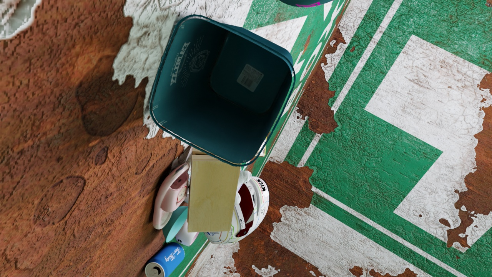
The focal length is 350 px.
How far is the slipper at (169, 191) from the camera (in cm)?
88.8
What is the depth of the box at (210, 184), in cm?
93.3
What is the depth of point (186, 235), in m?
1.221
